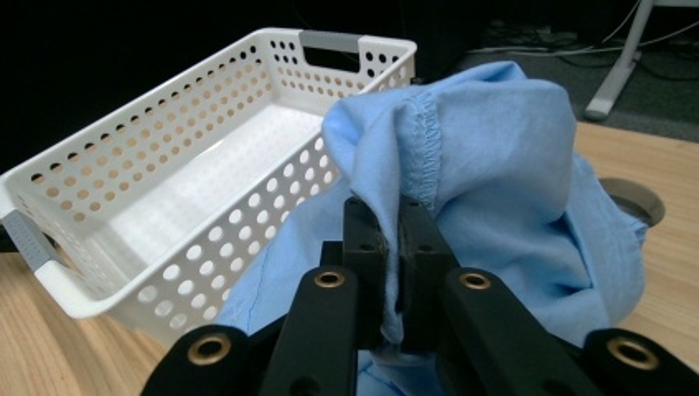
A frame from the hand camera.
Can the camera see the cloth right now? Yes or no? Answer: Yes
